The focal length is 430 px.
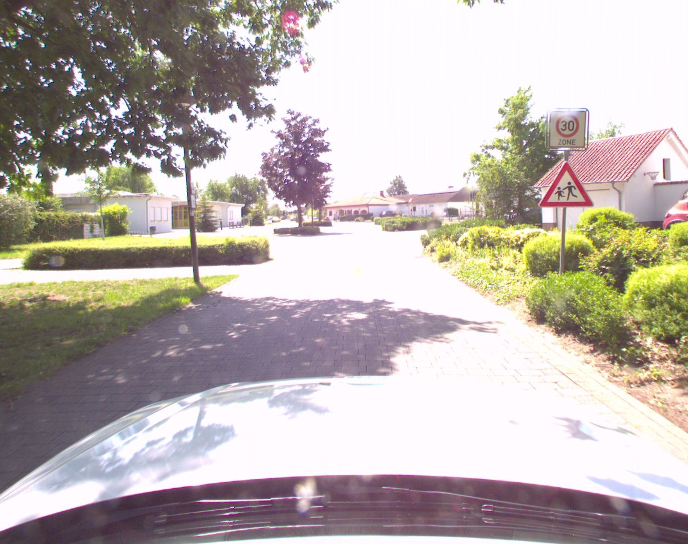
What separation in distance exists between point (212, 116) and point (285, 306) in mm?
3464

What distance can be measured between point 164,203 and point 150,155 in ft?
126

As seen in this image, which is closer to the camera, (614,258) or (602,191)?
(614,258)

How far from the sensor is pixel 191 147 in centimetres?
770

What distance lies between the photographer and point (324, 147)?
3474cm

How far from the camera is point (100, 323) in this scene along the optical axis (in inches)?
253

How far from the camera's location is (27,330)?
6.06 metres

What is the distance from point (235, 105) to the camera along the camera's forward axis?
6976 millimetres

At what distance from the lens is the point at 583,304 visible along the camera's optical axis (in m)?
4.73

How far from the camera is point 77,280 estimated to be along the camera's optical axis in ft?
34.7

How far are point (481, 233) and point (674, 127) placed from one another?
16.2 meters

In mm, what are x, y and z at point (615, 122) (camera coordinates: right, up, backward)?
(20920, 11380, -31720)

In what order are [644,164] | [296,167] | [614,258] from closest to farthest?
[614,258]
[644,164]
[296,167]

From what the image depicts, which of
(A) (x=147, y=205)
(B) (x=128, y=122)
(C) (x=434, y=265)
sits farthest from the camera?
(A) (x=147, y=205)

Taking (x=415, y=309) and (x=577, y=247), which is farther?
(x=577, y=247)

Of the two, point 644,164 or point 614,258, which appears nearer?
point 614,258

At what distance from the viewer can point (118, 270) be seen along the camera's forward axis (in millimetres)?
12654

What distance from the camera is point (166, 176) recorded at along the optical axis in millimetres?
8012

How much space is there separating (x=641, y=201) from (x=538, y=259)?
51.9 feet

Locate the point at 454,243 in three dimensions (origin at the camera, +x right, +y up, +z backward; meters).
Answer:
(3.74, 0.98, -14.60)

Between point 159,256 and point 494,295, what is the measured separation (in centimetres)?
1044

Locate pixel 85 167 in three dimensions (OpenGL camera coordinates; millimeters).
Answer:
(-3450, 1383, -5646)

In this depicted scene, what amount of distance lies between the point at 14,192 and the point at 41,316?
12.4 ft
